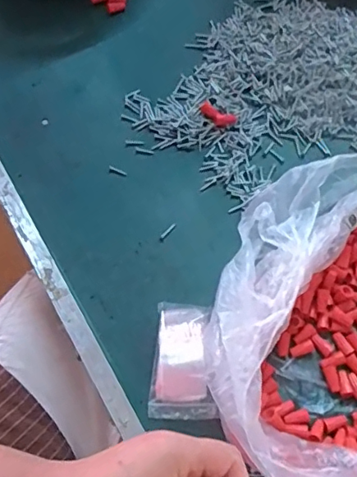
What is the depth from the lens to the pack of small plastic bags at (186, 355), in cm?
47.6
